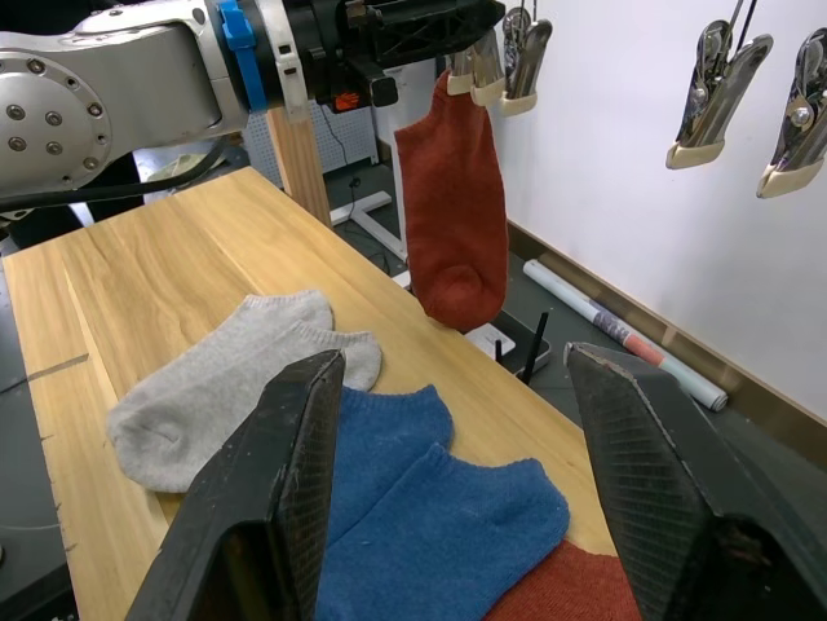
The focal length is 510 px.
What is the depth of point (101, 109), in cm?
20.3
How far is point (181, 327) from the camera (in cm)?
43.7
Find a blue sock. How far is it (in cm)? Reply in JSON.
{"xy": [460, 529], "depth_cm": 27.8}
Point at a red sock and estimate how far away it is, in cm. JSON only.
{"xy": [452, 181], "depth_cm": 34.3}
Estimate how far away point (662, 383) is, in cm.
7.5
